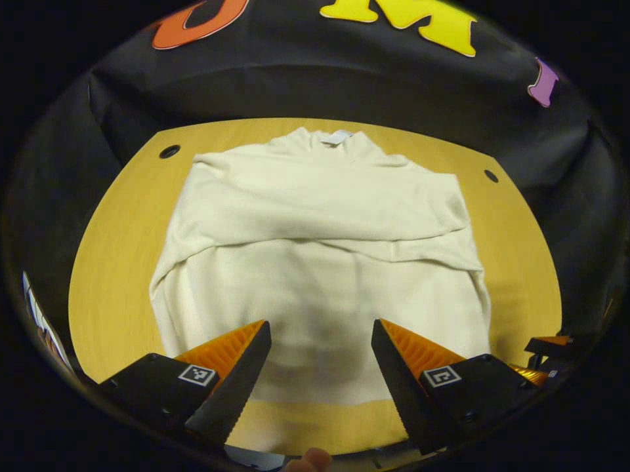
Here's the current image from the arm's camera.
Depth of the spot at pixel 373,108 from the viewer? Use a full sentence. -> The range from the camera to the spot at pixel 373,108 is 423 mm.
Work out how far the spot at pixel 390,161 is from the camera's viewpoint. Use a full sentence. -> The photo places the spot at pixel 390,161 at a depth of 330 mm.
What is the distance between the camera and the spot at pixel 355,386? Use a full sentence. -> The spot at pixel 355,386 appears at a camera distance of 150 mm.
